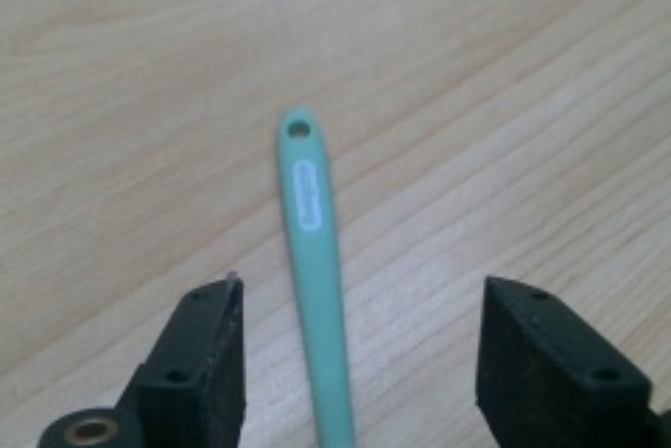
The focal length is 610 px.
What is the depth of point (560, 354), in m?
0.08
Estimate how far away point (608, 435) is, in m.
0.07
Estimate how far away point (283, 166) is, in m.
0.19
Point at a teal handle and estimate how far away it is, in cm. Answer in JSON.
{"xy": [306, 180], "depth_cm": 18.8}
